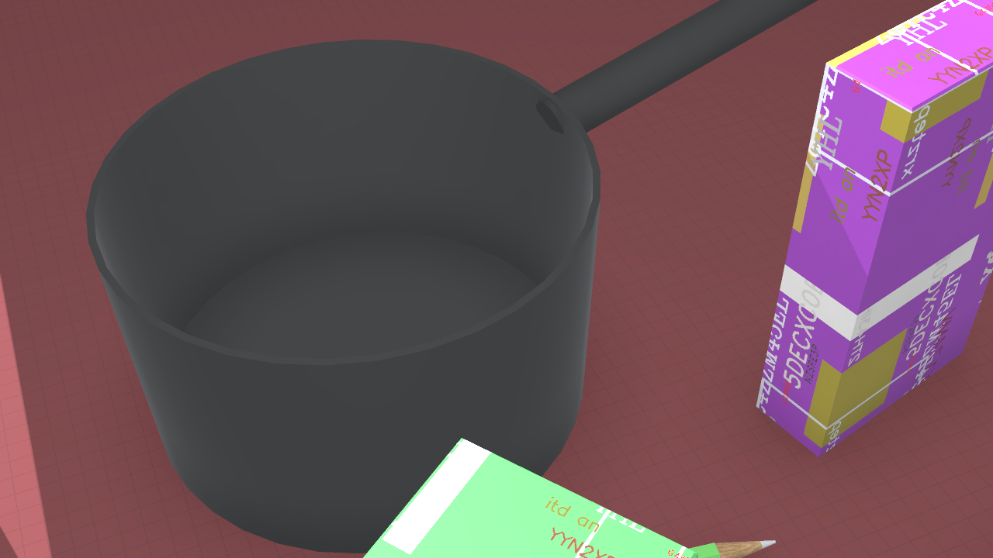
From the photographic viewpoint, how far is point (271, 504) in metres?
0.468

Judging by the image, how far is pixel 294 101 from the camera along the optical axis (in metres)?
0.558

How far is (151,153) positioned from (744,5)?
0.266 meters

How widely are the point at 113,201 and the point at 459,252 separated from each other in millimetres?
182

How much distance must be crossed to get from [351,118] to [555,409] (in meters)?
0.179

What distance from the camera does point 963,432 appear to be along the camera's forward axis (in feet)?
1.718

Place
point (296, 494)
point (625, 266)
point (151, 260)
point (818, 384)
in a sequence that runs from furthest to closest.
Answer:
1. point (625, 266)
2. point (151, 260)
3. point (818, 384)
4. point (296, 494)

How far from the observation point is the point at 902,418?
530mm

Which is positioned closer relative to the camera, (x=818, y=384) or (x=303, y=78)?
(x=818, y=384)

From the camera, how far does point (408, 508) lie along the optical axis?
29.5 centimetres

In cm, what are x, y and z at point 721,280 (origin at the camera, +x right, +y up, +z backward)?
(11.1, -0.1, -59.5)

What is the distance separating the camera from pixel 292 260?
605mm

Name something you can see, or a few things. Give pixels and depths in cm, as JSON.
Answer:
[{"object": "pot", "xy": [364, 260], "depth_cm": 60.4}]

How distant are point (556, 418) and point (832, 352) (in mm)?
113

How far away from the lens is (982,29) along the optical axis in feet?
1.391

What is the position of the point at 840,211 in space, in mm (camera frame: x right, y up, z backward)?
(125, 25, -437)

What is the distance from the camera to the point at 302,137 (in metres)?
0.572

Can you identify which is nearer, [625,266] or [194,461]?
[194,461]
